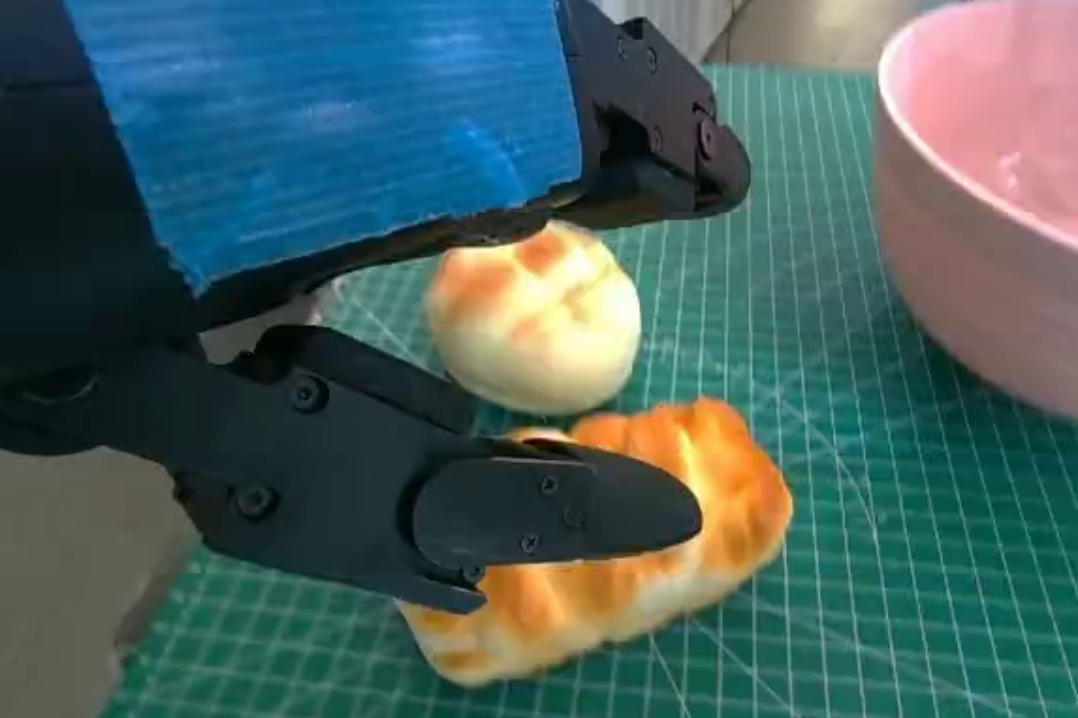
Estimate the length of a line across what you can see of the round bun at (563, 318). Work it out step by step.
True span: about 7.1 cm
Opposite edges: (439, 353), (637, 298)
Span in pixels = sqrt((637 - 439)^2 + (353 - 298)^2) = 205 px
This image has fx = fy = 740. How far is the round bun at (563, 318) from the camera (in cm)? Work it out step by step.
Depth = focal length * true span / span in pixels = 740 * 7.1 / 205 = 25.6 cm
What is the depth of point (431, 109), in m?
0.064
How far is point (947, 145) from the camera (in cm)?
27.6
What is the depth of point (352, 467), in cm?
8.5
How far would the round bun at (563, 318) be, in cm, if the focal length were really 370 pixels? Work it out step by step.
Depth = focal length * true span / span in pixels = 370 * 7.1 / 205 = 12.8 cm
